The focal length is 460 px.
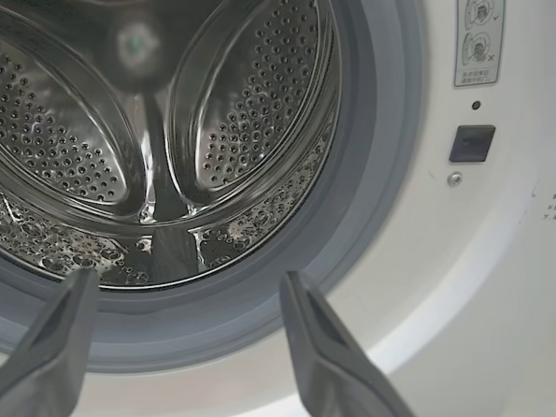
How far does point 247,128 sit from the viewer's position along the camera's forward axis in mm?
586

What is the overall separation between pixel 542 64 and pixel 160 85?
1.266ft

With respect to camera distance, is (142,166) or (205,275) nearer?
(205,275)

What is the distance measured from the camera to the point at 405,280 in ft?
1.008

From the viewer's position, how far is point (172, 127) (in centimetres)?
55.3

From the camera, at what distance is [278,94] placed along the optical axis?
0.577m

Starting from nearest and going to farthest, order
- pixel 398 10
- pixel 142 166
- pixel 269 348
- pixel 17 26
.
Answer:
pixel 398 10
pixel 269 348
pixel 17 26
pixel 142 166

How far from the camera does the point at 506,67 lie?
10.08 inches

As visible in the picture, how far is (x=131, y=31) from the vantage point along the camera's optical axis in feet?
1.603

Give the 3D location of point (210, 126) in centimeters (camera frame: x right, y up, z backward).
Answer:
(-8.3, 10.1, -56.9)

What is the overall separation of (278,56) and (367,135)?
0.332 metres

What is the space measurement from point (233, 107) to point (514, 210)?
36.3 centimetres

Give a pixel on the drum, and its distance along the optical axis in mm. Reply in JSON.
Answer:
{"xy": [141, 113], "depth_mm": 537}

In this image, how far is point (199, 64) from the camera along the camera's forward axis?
52.4cm

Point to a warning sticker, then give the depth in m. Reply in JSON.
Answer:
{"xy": [477, 1], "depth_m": 0.237}

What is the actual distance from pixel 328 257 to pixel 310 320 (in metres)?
0.198

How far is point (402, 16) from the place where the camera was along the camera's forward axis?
22.7cm

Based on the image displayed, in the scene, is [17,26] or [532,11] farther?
[17,26]

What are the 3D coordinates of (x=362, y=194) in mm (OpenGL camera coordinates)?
(46, 7, -268)
